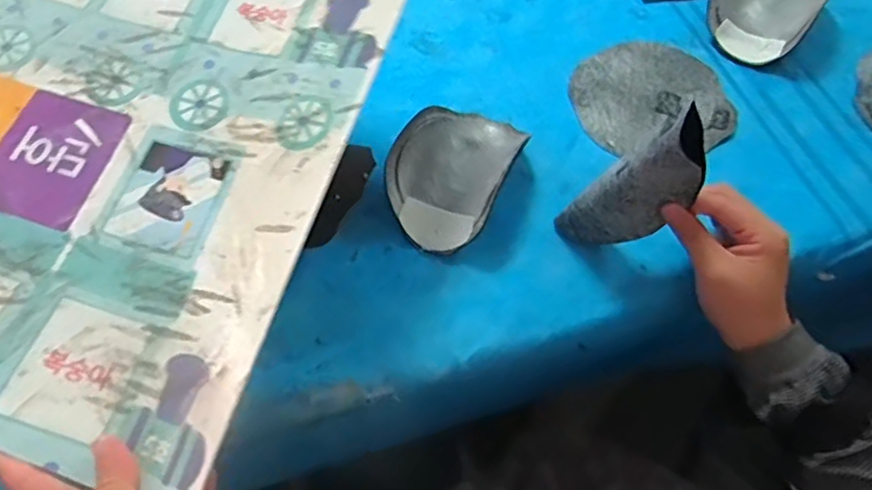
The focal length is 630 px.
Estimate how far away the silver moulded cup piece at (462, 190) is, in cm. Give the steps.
Endpoints: (481, 115), (414, 245)
Real size ≈ 12.5 cm
Apparent size = √((481 - 414)² + (245 - 115)²) = 146 px
Distance from the camera = focal length × real size / apparent size = 630 × 12.5 / 146 = 53.9 cm
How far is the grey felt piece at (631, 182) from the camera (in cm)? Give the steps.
Endpoints: (560, 236), (702, 123)
Real size ≈ 13.4 cm
Apparent size = √((702 - 560)² + (236 - 123)²) = 181 px
Distance from the camera = focal length × real size / apparent size = 630 × 13.4 / 181 = 46.6 cm
